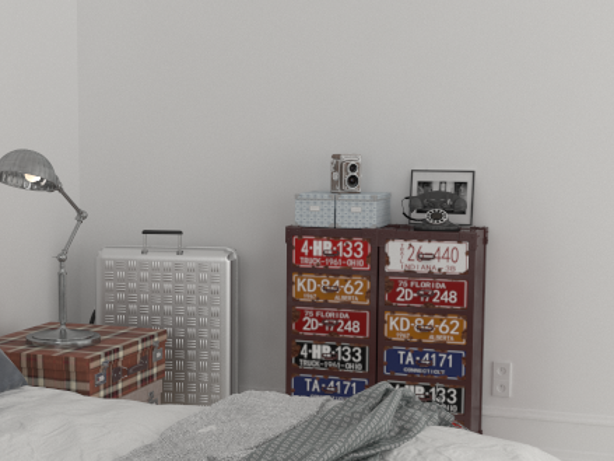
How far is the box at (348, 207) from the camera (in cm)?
497.3
